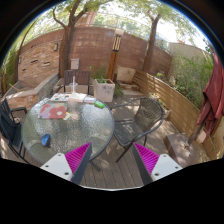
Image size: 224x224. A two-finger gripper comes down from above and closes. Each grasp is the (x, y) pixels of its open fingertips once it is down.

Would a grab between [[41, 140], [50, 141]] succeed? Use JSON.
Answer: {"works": true}

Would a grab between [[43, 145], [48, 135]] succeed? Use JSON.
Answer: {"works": false, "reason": "too_narrow"}

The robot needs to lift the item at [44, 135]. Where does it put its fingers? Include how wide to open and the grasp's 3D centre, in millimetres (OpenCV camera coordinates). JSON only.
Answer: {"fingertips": [[41, 140], [51, 140]], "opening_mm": 75, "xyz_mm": [-386, 169, 375]}

